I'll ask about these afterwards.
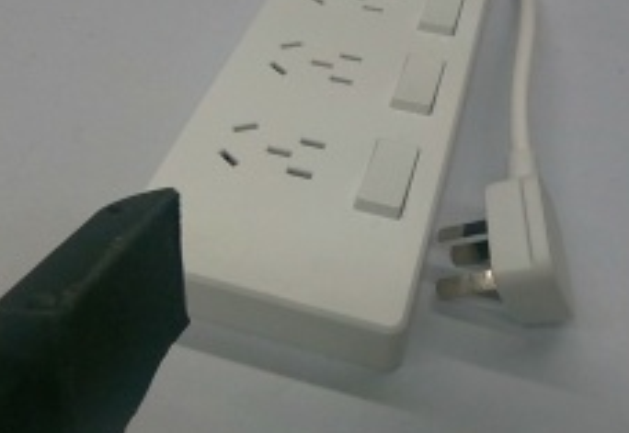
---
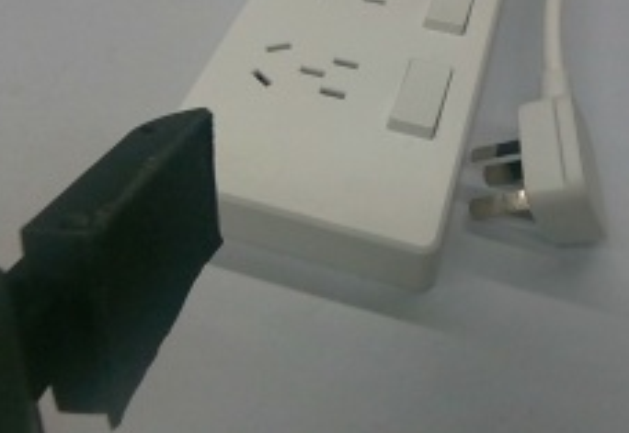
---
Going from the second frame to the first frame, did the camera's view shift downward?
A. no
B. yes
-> A
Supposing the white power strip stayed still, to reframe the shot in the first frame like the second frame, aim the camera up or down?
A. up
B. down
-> B
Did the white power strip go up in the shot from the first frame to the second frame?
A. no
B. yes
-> B
